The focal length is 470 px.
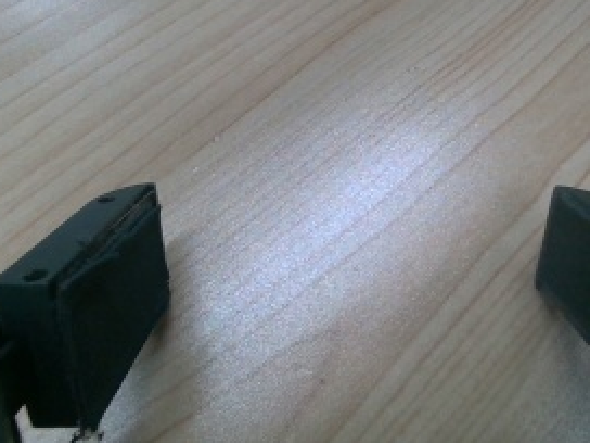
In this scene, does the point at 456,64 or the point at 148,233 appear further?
the point at 456,64

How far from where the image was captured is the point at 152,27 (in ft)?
0.442

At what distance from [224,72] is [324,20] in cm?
3.3

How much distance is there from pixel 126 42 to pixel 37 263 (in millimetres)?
87

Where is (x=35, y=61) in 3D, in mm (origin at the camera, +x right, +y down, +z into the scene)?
(-70, -43, 130)

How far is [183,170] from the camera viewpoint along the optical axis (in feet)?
0.376

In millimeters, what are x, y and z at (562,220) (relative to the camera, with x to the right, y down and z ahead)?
(48, 0, 81)

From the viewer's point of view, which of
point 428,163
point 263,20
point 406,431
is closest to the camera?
point 406,431

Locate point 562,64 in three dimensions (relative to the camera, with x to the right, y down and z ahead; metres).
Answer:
(0.074, -0.044, 0.125)

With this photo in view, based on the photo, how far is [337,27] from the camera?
0.435ft

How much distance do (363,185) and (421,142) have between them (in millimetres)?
20

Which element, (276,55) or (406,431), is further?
(276,55)

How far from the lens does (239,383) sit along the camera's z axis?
0.308 ft

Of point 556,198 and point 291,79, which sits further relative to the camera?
point 291,79

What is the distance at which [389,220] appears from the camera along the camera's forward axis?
107 mm

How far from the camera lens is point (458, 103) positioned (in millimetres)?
121

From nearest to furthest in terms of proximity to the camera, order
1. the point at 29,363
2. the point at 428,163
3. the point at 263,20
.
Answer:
the point at 29,363
the point at 428,163
the point at 263,20

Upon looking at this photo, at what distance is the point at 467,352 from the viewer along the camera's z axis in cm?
9.5

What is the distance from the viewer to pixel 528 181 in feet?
0.362

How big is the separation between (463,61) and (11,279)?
116 mm

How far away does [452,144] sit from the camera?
0.115m

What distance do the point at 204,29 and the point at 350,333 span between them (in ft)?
0.305
